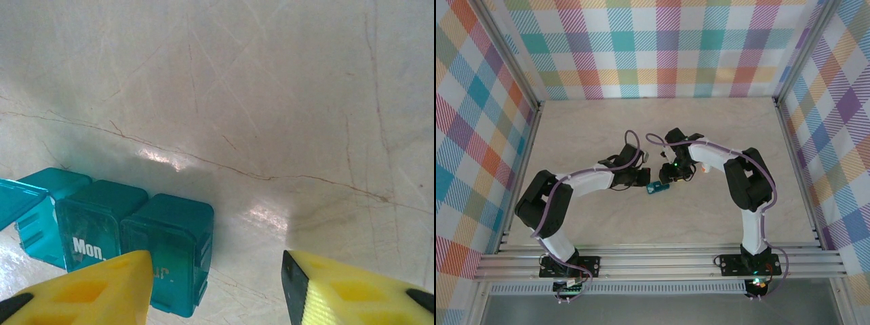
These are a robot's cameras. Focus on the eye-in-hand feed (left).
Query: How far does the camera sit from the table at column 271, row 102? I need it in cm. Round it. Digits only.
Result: 8
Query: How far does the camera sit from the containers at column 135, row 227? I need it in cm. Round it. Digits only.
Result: 9
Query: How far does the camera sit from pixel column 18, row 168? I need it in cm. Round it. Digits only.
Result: 14
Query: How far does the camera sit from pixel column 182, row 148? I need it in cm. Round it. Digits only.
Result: 10
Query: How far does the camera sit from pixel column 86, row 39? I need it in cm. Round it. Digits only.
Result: 10
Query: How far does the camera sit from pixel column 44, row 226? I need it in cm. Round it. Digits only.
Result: 12
